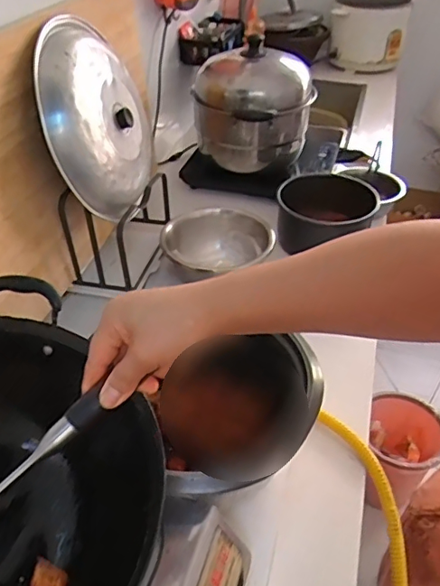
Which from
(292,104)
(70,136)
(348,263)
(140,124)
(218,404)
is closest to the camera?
(348,263)

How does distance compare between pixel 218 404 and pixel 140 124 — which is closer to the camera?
pixel 218 404

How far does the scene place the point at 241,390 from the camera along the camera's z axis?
657 mm

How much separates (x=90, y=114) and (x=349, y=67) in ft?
5.13

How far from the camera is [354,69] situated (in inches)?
78.03

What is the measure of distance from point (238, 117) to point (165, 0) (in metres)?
0.36

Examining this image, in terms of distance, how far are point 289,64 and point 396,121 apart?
1.23 meters

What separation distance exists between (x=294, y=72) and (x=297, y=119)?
9.9cm

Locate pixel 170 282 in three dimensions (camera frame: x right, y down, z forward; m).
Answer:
(-0.098, -0.021, 1.013)

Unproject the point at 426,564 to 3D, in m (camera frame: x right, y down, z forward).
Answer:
(0.381, 0.501, 0.961)

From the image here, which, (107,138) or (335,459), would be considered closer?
(335,459)

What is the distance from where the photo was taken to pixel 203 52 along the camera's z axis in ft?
4.48

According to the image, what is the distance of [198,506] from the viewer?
54.8cm

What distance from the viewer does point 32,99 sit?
29.09 inches

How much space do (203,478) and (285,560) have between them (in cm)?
26.5

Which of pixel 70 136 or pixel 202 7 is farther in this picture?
pixel 202 7

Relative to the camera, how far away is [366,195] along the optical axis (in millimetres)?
1094

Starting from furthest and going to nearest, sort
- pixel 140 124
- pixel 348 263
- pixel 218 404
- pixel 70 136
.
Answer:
pixel 140 124
pixel 70 136
pixel 218 404
pixel 348 263

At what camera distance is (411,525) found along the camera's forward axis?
1.01 m

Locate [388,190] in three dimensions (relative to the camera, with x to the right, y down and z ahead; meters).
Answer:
(0.394, -0.240, 1.222)

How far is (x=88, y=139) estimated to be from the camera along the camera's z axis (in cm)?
76.7

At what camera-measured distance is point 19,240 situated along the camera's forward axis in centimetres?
76.8

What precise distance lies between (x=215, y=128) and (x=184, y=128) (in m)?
0.61
